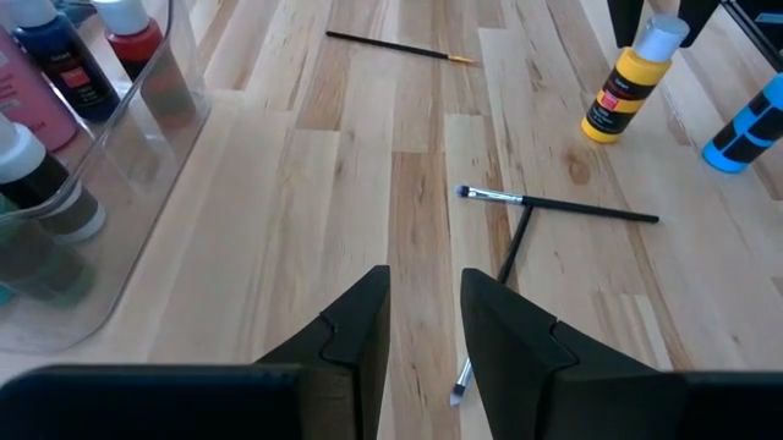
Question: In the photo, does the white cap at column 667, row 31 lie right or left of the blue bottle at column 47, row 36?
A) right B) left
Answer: A

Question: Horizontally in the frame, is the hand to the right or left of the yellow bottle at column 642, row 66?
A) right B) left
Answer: B

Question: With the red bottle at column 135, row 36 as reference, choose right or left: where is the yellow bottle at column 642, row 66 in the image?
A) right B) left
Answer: A

